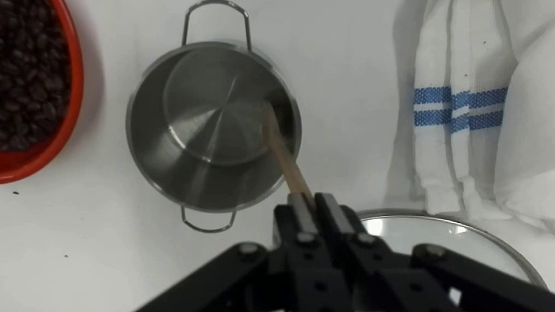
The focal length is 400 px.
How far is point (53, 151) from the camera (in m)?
0.248
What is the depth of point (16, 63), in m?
0.276
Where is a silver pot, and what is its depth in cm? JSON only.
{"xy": [198, 188], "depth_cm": 25.3}
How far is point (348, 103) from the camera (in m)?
0.265
